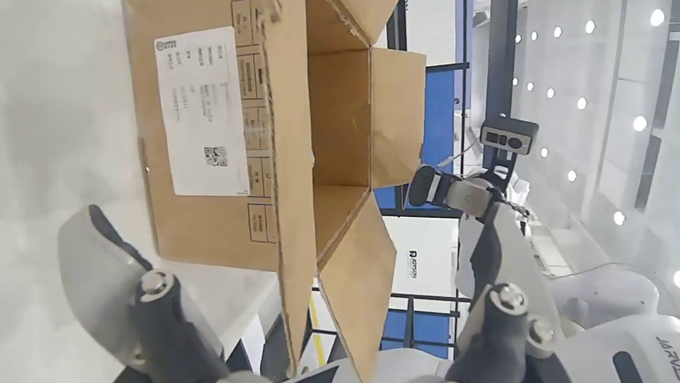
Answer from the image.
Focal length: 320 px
Prompt: how long is the thing, the white barcode label at x=198, y=65
Response: 128 millimetres

